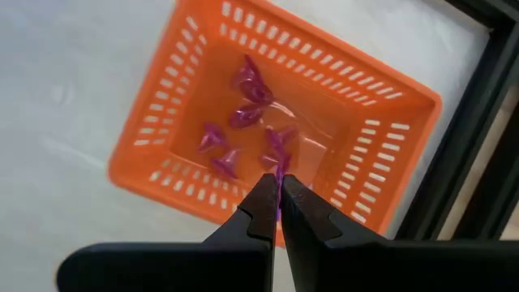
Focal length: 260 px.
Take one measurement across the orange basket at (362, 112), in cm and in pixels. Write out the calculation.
Actual size ~ 15.2 cm
Edges: (148, 74), (407, 183)
Size in the image = sqrt((407 - 148)**2 + (183 - 74)**2) = 281 px
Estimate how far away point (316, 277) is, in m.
0.066
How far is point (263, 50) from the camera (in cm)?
17.1
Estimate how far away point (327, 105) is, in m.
0.194
